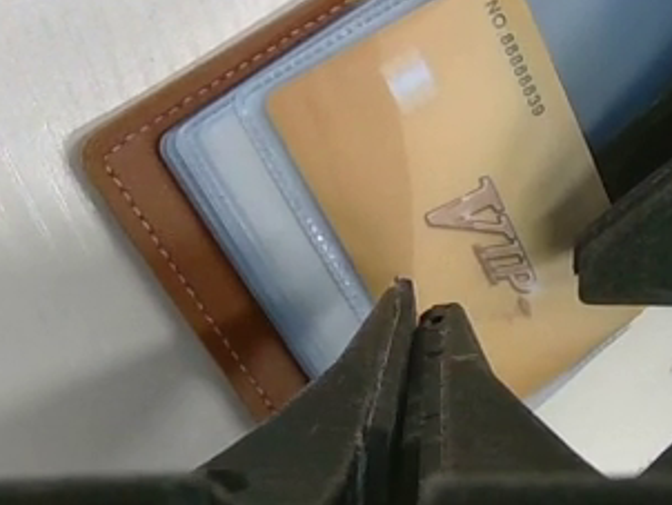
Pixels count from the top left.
Where along the depth axis is the surface at (221, 183), counting from the camera? Reply in plain English.
Answer:
From the lens, the surface at (221, 183) is about 15.4 centimeters away.
Camera distance of the surface at (168, 78)? Reply in plain English.
Answer:
Seen from the camera, the surface at (168, 78) lies at a depth of 15.3 centimeters.
How far away does the surface at (483, 154) sit from the point where this was shot? Reply in plain English.
Answer:
The estimated depth of the surface at (483, 154) from the camera is 16.9 centimeters.
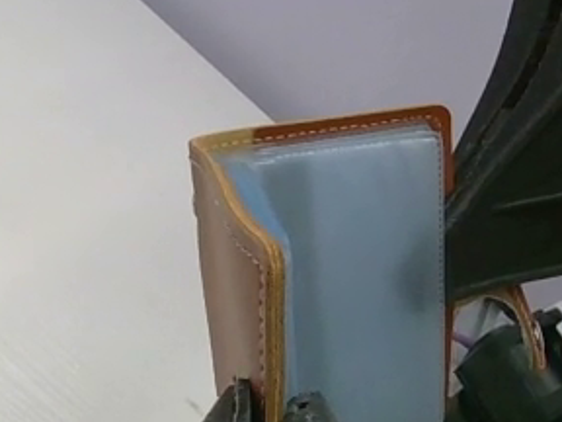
Where along the depth axis is the surface at (26, 256), counting from the camera? Reply in plain English.
Answer:
From the lens, the surface at (26, 256) is about 48.1 centimeters away.
Camera distance of the surface at (561, 213)? Reply in plain English.
Answer:
Seen from the camera, the surface at (561, 213) lies at a depth of 22.5 centimeters.
How far away does the surface at (40, 92) sit from the point where this was shot? Reply in plain English.
Answer:
The estimated depth of the surface at (40, 92) from the camera is 61.5 centimeters.
